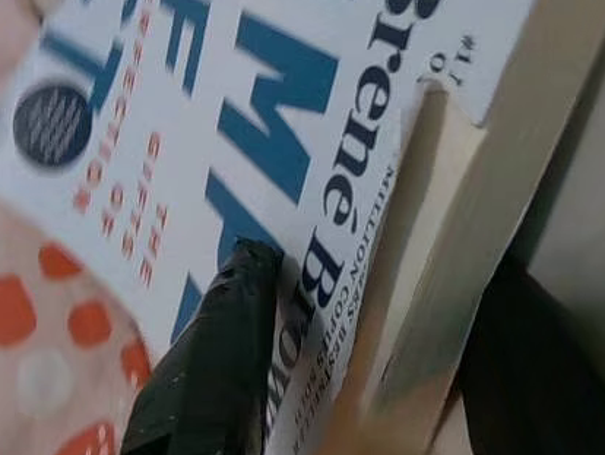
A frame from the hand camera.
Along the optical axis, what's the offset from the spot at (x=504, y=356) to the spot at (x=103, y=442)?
16.8 cm
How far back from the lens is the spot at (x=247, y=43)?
12.0 cm
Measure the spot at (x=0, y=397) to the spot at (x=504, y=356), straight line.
24.4 cm
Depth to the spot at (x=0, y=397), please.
25.6 cm
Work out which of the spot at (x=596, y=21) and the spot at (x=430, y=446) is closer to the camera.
the spot at (x=596, y=21)
